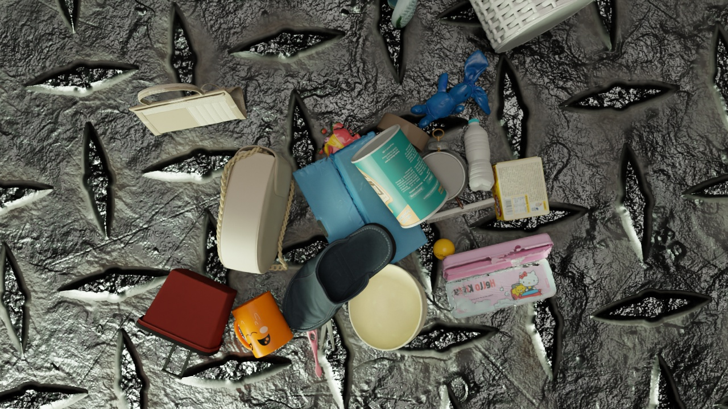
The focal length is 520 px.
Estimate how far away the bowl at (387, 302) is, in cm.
94.2
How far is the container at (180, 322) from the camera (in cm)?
94.4
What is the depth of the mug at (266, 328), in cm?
96.7
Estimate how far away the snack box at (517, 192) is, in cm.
95.2
